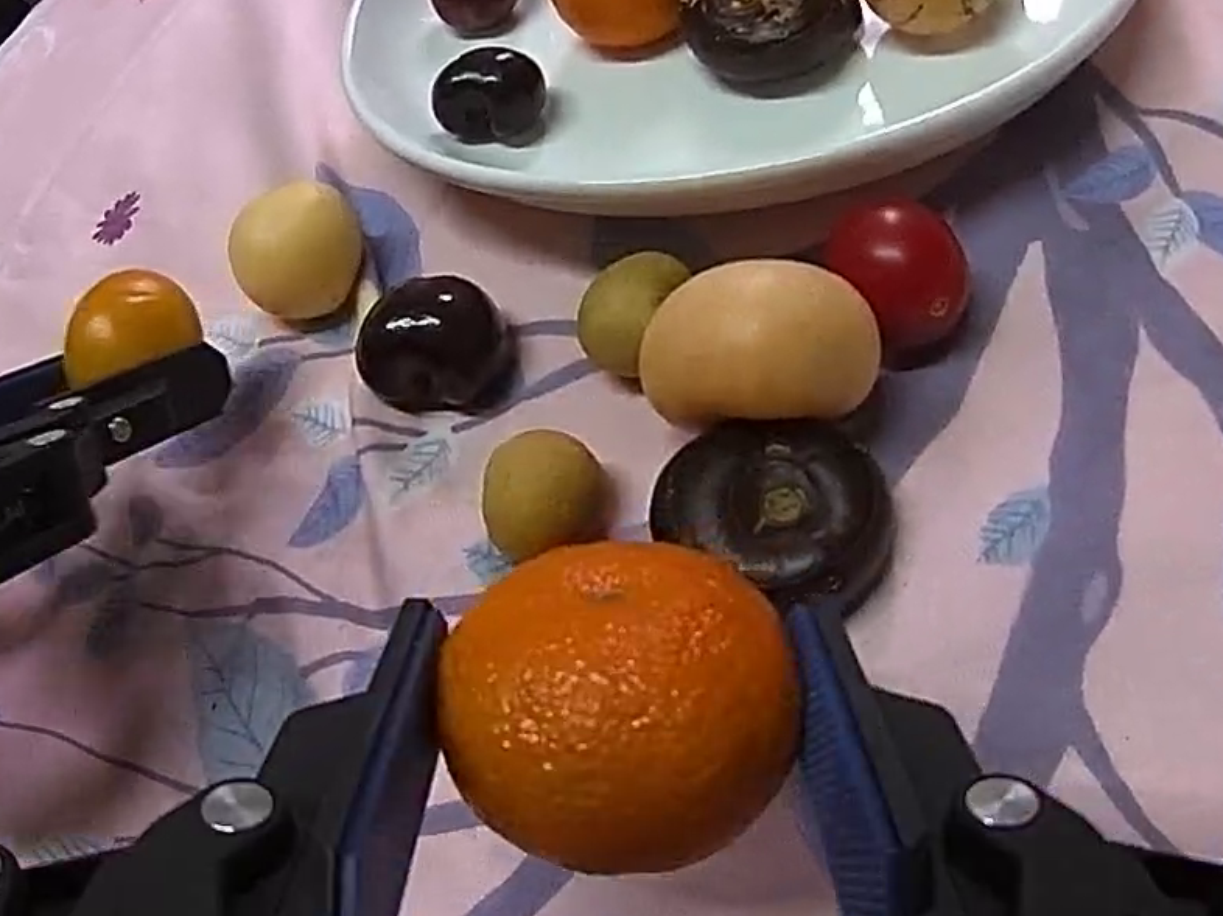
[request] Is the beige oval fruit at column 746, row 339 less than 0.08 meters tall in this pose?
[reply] yes
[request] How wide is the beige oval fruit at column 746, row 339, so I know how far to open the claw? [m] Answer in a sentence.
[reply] A gripper closing on the beige oval fruit at column 746, row 339 needs an opening of about 0.029 meters.
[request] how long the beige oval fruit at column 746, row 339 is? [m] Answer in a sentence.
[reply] The estimated length of the beige oval fruit at column 746, row 339 is 0.045 meters.
